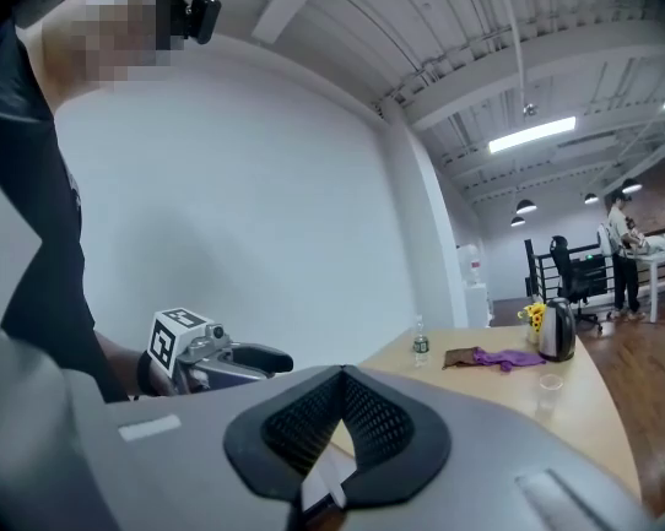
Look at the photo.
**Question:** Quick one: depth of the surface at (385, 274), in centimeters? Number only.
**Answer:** 120.8

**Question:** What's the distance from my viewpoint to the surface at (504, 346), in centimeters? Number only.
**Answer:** 59.8

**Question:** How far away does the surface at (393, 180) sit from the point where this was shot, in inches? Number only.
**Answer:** 61.9

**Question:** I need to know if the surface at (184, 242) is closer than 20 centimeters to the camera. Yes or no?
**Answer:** no

